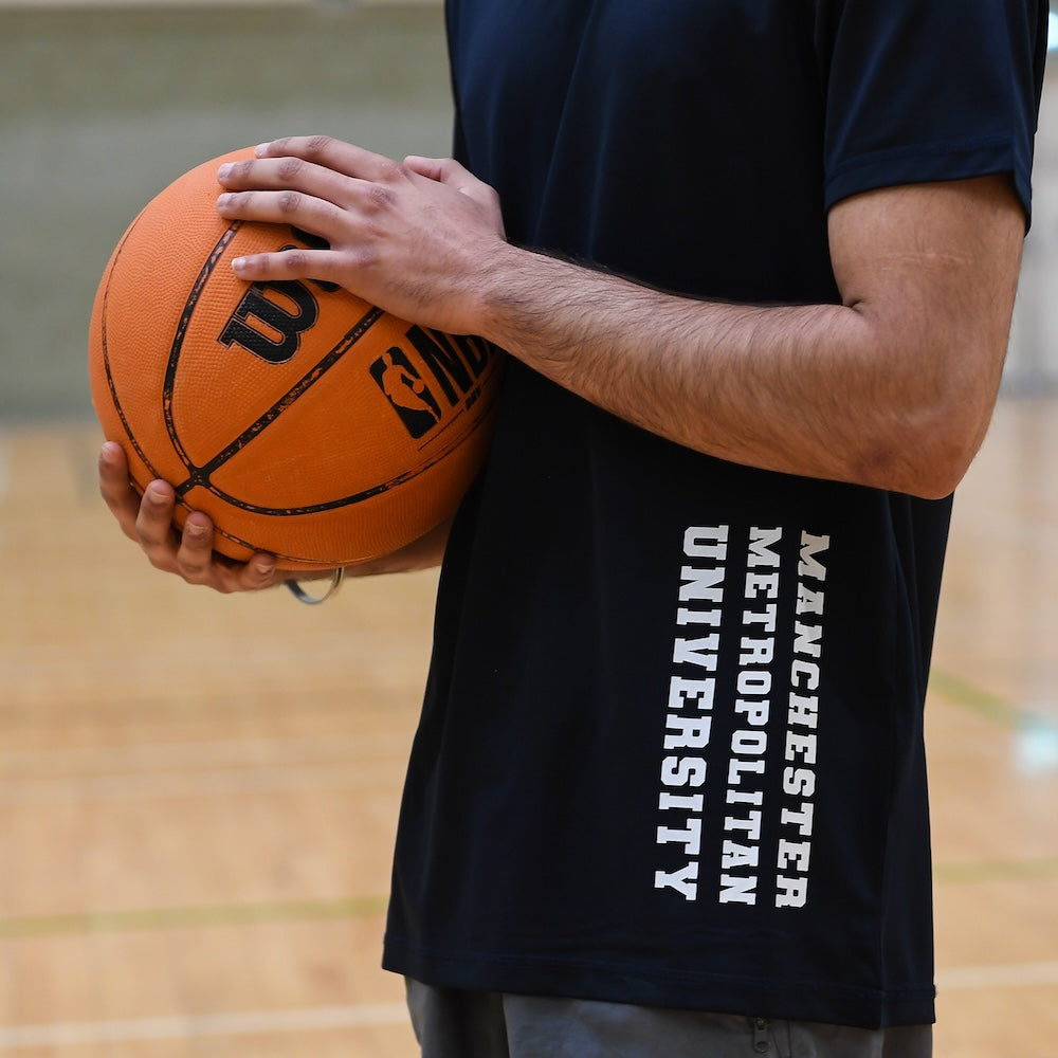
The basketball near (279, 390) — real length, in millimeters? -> 240mm end to end.
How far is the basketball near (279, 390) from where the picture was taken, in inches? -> Depth: 52.4in.
